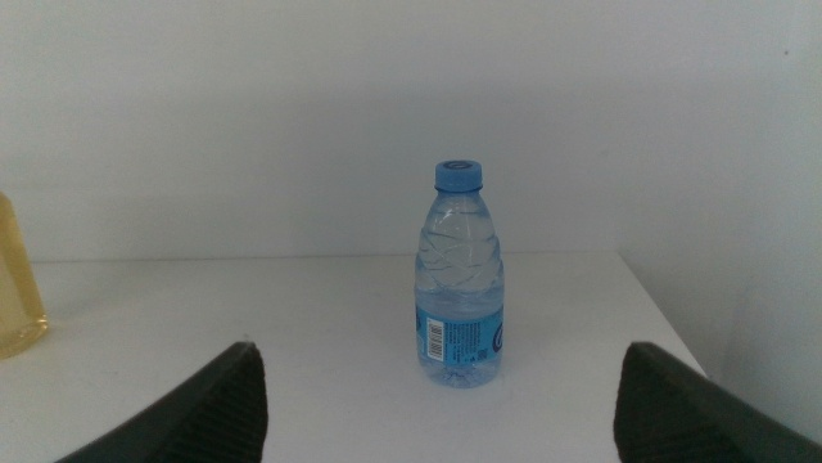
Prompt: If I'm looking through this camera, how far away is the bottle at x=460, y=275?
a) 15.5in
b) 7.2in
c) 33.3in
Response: a)

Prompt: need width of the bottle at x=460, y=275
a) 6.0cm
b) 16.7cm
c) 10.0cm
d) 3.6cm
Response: a)

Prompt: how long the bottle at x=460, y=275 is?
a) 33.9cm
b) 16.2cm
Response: b)

